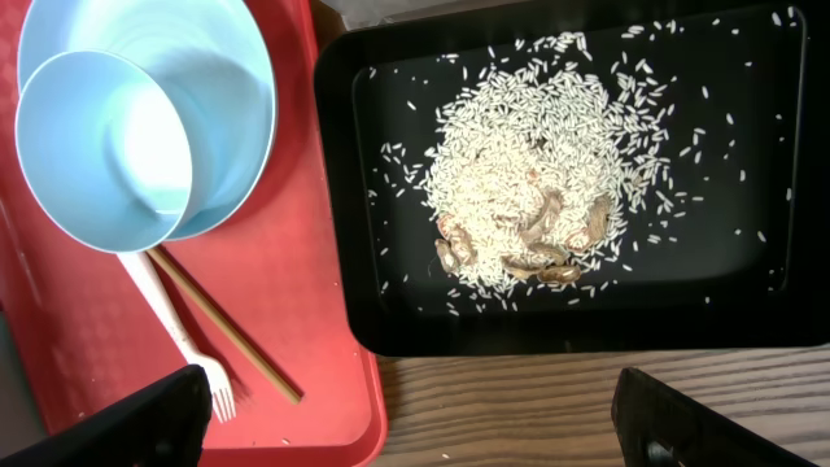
Do we move right or left to line up with the black tray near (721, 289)?
Answer:
right
What is the distance between the camera and the black tray, in millimetres? No need to be exact. Spell it out.
Answer:
two hundred fifty-two millimetres
